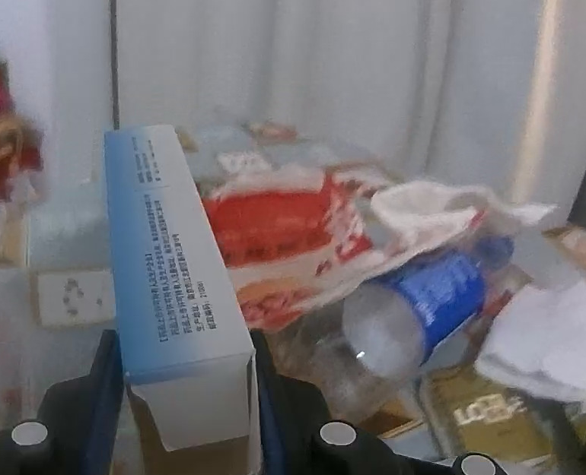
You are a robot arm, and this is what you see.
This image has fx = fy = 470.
the spot at (300, 48) depth value	44 inches
the spot at (71, 257) ↔ the spot at (187, 367) distance	11 inches
the spot at (117, 203) depth	6 inches
distance to the spot at (71, 257) minus distance to the spot at (187, 367)	9 inches
depth at the spot at (335, 28)	43 inches
more remote of the spot at (325, 377) and the spot at (140, 84)	the spot at (140, 84)
the spot at (300, 48) → the spot at (335, 28) length	4 inches
real distance the spot at (140, 84) to the spot at (325, 377)	50 inches
